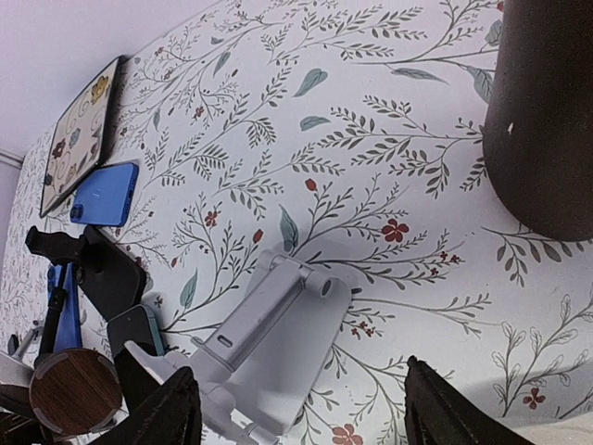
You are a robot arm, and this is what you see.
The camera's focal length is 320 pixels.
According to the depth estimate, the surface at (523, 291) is 13 cm from the camera.
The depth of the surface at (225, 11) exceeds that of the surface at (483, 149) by 16 cm.
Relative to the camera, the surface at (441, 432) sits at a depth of 7 cm.
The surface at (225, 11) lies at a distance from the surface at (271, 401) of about 40 cm.
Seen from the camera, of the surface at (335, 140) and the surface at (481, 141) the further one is the surface at (335, 140).
